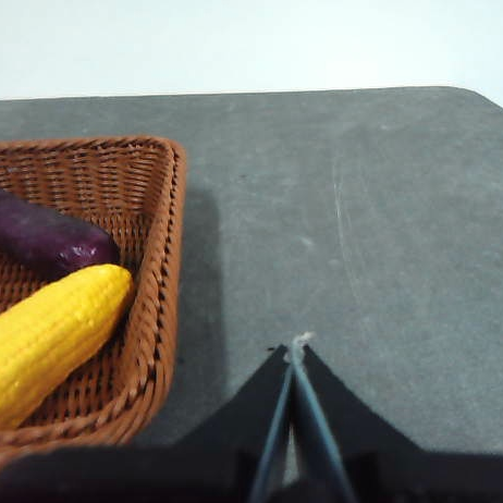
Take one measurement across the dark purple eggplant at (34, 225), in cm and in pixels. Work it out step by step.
True span ≈ 3.9 cm
Edges: (20, 261), (43, 205)
Span in the image = √((43 − 20)² + (261 − 205)²) = 61 px
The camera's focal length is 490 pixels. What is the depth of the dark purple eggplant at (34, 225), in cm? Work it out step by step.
Depth = focal length × true span ÷ span in the image = 490 × 3.9 ÷ 61 = 31.3 cm
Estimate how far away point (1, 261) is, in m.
0.34
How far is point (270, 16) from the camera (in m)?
0.66
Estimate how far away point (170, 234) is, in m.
0.28
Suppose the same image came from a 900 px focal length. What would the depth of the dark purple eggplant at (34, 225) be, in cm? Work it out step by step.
Depth = focal length × true span ÷ span in the image = 900 × 3.9 ÷ 61 = 57.5 cm
